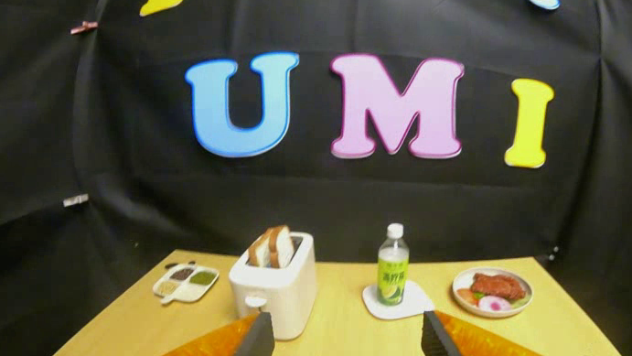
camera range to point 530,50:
64.1 centimetres
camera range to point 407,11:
67.2 centimetres
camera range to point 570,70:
62.8 centimetres
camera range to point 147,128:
85.4 centimetres
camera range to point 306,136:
79.4 centimetres
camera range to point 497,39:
65.3 centimetres
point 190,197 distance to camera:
88.9 centimetres
